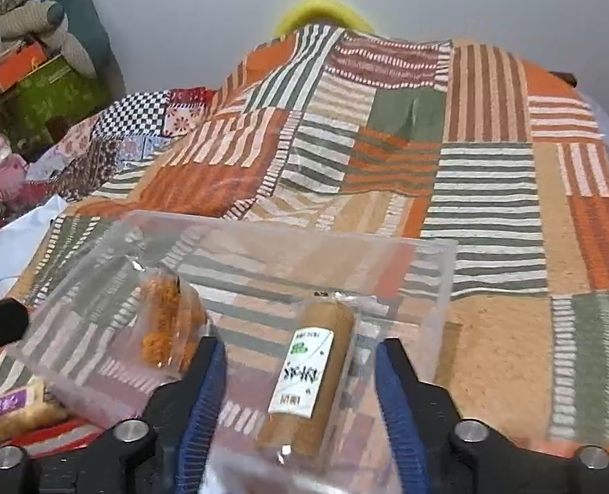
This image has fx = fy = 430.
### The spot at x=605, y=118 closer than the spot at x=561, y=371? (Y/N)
N

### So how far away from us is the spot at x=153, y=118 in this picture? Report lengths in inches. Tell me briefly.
About 39.4 inches.

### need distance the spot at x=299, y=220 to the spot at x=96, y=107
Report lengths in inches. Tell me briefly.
I get 59.3 inches.

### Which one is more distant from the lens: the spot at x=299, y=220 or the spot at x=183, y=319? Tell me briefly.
The spot at x=299, y=220 is further away.

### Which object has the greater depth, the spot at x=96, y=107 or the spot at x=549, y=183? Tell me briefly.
The spot at x=96, y=107 is further away.

